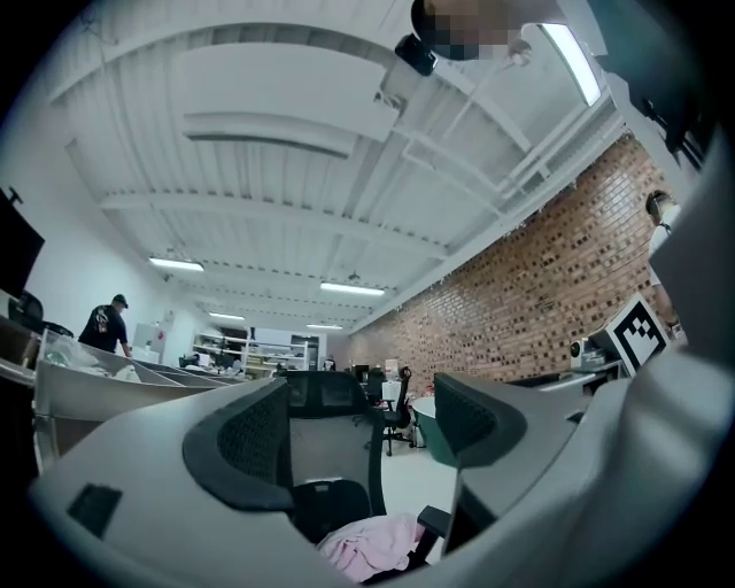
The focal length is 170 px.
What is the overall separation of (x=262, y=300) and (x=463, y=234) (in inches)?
188.01

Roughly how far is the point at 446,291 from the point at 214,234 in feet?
12.524

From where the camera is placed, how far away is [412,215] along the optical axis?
2107 millimetres

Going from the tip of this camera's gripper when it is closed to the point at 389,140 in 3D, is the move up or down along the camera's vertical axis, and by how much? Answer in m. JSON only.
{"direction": "up", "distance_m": 1.426}

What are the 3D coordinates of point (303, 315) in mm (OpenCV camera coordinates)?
(-1794, 670, 4900)

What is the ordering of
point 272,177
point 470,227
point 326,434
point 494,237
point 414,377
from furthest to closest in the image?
point 414,377 > point 470,227 > point 494,237 > point 272,177 > point 326,434

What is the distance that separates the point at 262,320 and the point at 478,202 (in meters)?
5.540

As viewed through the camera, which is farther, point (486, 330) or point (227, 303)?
point (227, 303)

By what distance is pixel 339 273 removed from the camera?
343.2cm

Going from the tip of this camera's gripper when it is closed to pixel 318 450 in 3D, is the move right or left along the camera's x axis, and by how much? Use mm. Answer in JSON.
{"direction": "left", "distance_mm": 174}

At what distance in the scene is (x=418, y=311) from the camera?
3165mm

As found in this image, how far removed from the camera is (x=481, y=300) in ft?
6.505

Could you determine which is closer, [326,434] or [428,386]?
[326,434]

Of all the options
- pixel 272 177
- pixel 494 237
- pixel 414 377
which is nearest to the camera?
pixel 272 177

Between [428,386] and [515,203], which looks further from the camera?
[428,386]

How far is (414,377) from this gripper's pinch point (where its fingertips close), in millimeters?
3349

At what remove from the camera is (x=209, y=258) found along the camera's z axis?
270.2cm

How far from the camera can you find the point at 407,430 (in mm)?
2194

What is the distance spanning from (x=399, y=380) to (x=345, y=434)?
9.657ft

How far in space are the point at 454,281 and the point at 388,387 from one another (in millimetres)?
2306

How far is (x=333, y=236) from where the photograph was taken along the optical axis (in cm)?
243.7

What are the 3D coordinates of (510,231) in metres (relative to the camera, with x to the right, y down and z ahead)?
(1.755, -0.738, 1.658)

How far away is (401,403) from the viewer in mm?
2103

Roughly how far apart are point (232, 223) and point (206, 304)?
12.271ft

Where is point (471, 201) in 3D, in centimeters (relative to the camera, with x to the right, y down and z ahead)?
(132.5, -113.4, 180.7)

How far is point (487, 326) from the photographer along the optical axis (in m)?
1.854

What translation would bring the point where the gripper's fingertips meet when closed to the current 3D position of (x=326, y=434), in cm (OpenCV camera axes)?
(-14.8, 47.1, 41.3)
